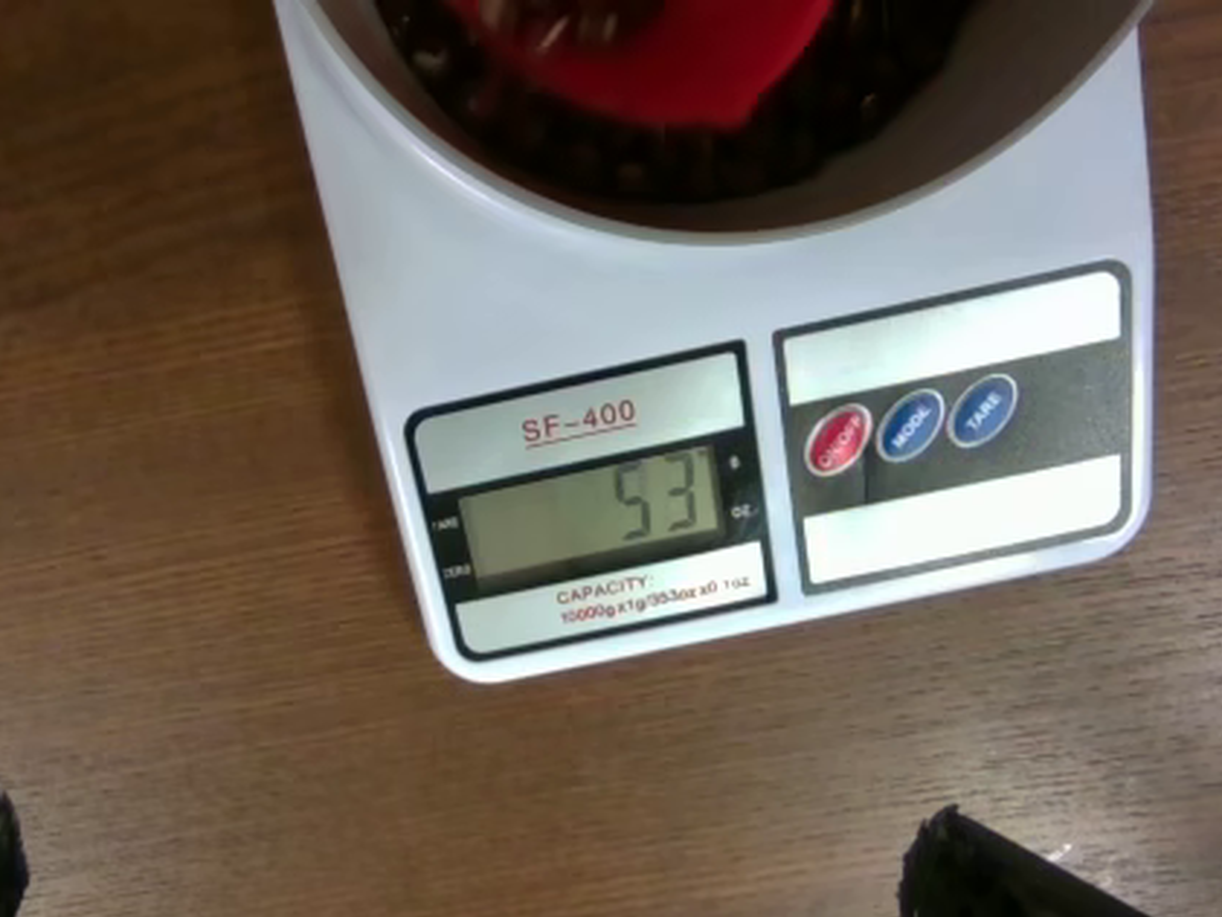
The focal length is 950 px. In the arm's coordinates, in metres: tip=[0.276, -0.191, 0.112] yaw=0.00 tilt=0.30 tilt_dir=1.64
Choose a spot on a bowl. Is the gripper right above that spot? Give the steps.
Bowl: at (1002, 103)
Where the gripper would land: (487, 610)
Error right in the image: about 0.067 m
Error up in the image: about 0.085 m
Image right, in the arm's axes = (cos(yaw), sin(yaw)) = (cos(0.00), sin(0.00)) = (1.000, 0.000)
Image up, in the arm's axes = (-sin(yaw), cos(yaw)) = (0.000, 1.000)
Move = error right * image right + error up * image up = 0.067 * (1.000, 0.000) + 0.085 * (0.000, 1.000) = (0.067, 0.085) m
Goal = tip + move = (0.276, -0.191) + (0.067, 0.085) = (0.343, -0.106) m
Length of the move = sqrt(0.067^2 + 0.085^2) = 0.108 m
Lined up (within 0.02 m)? 0.108 >= 0.02, so no
